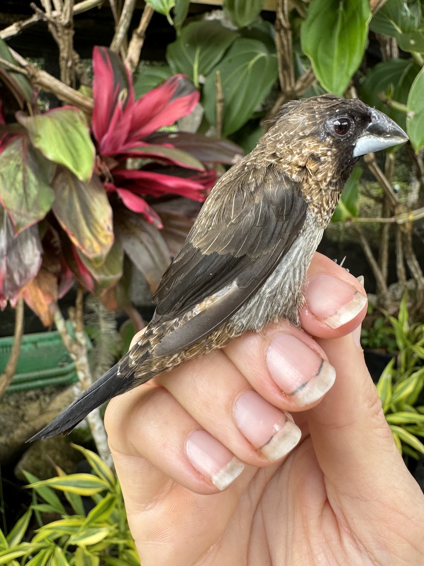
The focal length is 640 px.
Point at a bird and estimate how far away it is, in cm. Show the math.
Pixel: (248, 244)
Opposite edges: (36, 439), (364, 105)
Apparent size = √((364 - 36)² + (439 - 105)²) = 468 px
Actual size ≈ 11.0 cm
Depth = focal length · actual size / apparent size = 640 · 11.0 / 468 = 15.0 cm
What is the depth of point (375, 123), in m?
0.16
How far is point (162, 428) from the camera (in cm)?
16.0
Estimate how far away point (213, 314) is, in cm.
14.6
